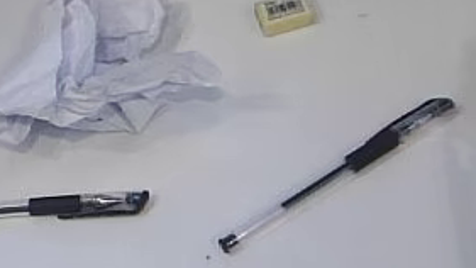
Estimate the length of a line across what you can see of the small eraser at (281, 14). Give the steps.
Real span ~ 3.6 cm
Endpoints: (257, 21), (313, 6)
Apparent span = sqrt((313 - 257)**2 + (21 - 6)**2) = 58 px
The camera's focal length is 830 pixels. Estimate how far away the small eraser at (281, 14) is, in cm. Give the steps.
Distance from the camera = focal length * real span / apparent span = 830 * 3.6 / 58 = 51.5 cm
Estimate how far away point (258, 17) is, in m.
0.530
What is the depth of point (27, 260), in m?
0.454
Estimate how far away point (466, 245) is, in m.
0.410
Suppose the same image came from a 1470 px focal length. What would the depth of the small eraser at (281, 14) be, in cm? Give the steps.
Distance from the camera = focal length * real span / apparent span = 1470 * 3.6 / 58 = 91.2 cm
